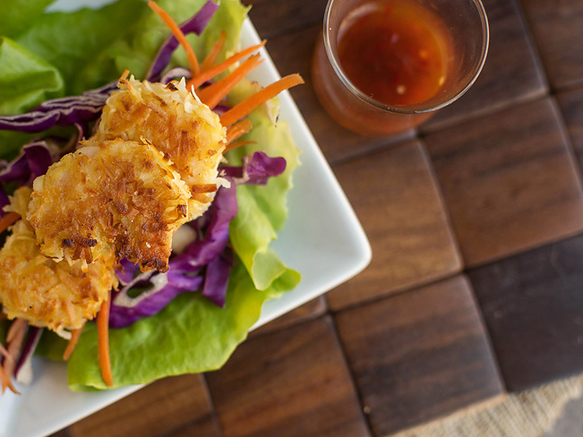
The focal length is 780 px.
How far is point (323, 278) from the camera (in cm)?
25.7
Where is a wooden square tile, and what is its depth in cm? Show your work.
Position in the image: (420, 355)
Edges: (355, 379), (484, 332)
Size in the image = √((484 - 355)² + (379 - 332)²) = 137 px
True size ≈ 5.3 cm
Distance from the camera = focal length · true size / size in the image = 780 · 5.3 / 137 = 30.2 cm
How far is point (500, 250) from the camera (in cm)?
30.3
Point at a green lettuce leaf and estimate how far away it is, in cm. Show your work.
Position in the image: (90, 68)
Edges: (41, 20), (210, 369)
Size in the image = √((210 - 41)² + (369 - 20)²) = 388 px
True size ≈ 12.6 cm
Distance from the camera = focal length · true size / size in the image = 780 · 12.6 / 388 = 25.3 cm
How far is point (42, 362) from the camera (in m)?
0.26
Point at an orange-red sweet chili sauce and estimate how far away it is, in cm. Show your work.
Position in the image: (395, 51)
Edges: (342, 24), (445, 77)
Size in the image = √((445 - 342)² + (77 - 24)²) = 116 px
True size ≈ 4.1 cm
Distance from the camera = focal length · true size / size in the image = 780 · 4.1 / 116 = 27.6 cm
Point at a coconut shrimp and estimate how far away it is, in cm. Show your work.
Position in the image: (109, 205)
Edges: (29, 210), (188, 198)
Size in the image = √((188 - 29)² + (210 - 198)²) = 159 px
True size ≈ 4.6 cm
Distance from the camera = focal length · true size / size in the image = 780 · 4.6 / 159 = 22.6 cm
